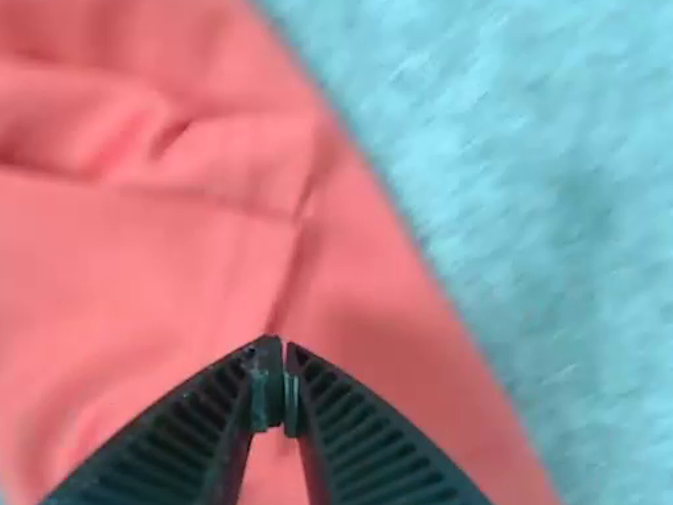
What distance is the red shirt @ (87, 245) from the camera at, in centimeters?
14.5cm
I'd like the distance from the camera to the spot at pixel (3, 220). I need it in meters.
0.141m
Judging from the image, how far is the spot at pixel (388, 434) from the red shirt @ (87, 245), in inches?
3.5in
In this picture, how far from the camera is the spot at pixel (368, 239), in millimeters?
156mm
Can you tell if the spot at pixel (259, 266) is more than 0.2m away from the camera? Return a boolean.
false
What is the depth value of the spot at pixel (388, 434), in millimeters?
101mm
